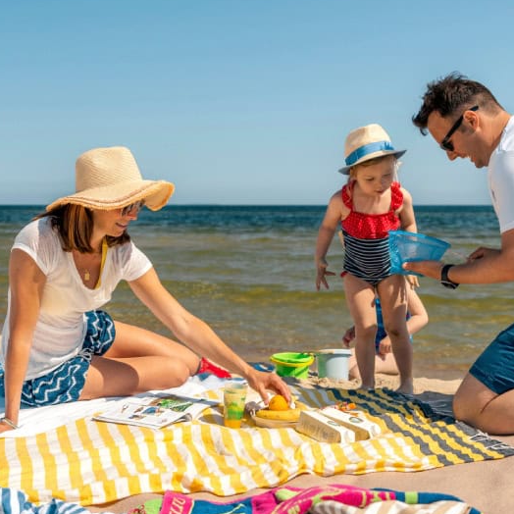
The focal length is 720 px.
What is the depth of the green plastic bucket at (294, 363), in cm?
547.3
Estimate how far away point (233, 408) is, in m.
4.141
